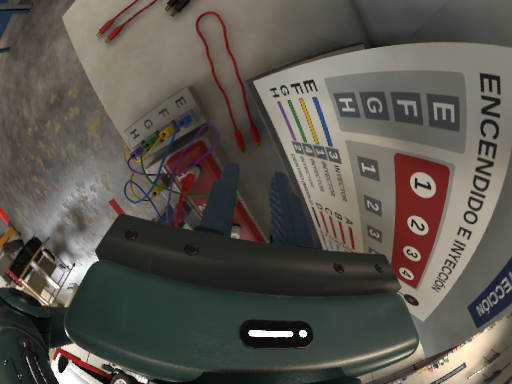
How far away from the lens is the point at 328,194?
0.299 m

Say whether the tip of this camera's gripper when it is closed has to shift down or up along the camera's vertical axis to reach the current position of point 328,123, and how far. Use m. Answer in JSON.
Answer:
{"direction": "up", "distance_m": 0.065}

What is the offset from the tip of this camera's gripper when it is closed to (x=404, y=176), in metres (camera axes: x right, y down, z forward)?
(0.141, -0.004, 0.001)

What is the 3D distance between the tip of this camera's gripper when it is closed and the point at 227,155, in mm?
320

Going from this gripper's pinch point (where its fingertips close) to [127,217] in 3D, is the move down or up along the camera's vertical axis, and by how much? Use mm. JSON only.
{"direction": "down", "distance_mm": 19}

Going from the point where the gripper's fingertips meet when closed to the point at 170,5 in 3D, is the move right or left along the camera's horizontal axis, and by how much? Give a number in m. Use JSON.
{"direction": "left", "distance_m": 0.169}

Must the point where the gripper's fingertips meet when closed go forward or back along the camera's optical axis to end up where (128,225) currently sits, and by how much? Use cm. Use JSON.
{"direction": "back", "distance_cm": 9.5}

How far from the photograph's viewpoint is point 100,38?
0.893 feet

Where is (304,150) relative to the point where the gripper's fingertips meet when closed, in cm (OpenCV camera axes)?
(7.1, -5.0, 12.8)

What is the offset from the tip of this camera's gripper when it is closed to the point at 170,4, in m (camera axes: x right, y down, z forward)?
(-0.168, -0.361, 0.097)

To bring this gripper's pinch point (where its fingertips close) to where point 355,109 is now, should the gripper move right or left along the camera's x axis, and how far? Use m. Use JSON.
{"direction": "right", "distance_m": 0.093}

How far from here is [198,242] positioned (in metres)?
0.061

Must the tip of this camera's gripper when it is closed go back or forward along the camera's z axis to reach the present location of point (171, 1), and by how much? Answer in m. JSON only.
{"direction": "forward", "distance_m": 0.093}

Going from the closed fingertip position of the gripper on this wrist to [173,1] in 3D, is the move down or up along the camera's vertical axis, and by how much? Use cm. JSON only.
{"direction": "up", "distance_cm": 36.7}

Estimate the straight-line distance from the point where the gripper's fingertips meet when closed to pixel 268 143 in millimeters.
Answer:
307

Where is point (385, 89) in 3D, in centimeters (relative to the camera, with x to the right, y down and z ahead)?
(10.0, -7.9, 11.9)

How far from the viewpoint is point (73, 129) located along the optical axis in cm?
111.7

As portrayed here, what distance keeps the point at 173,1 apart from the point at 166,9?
0.072 ft
